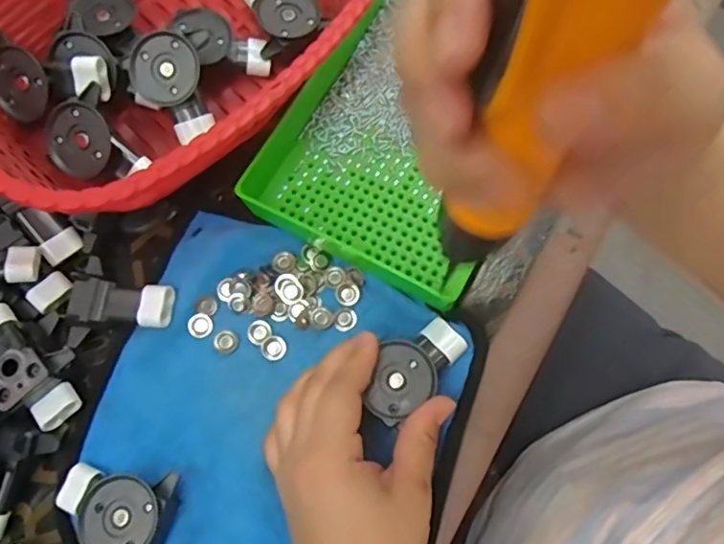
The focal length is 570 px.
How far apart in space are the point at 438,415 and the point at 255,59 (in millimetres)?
255

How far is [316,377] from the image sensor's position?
0.299 m

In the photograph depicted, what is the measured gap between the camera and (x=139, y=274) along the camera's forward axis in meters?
0.370

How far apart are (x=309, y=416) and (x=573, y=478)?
17.3 cm

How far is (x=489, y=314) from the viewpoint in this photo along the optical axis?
0.340 m

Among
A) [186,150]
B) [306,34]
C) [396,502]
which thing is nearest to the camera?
[396,502]

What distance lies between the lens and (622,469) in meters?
0.329

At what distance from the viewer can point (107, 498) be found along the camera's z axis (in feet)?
1.003

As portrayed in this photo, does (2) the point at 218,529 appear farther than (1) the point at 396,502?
Yes

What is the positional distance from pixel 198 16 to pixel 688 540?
39.8 cm

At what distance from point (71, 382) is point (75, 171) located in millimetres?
127

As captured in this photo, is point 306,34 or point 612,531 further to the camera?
point 306,34

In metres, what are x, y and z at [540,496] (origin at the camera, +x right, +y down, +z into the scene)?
(0.109, 0.137, 0.346)

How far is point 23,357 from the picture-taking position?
32.3 cm

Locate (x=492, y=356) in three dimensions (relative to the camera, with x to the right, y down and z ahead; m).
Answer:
(0.075, 0.049, 0.328)

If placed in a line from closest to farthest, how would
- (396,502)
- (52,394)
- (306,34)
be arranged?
(396,502)
(52,394)
(306,34)

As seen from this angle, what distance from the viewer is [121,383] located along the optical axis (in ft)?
1.135

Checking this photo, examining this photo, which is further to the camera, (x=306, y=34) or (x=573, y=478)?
(x=306, y=34)

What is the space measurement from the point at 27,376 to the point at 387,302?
0.684 feet

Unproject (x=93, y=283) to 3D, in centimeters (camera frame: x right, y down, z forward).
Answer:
(-16.7, 0.7, 35.3)

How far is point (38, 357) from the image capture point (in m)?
0.320

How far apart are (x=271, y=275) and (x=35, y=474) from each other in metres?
0.181

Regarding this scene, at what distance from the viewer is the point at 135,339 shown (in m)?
0.352
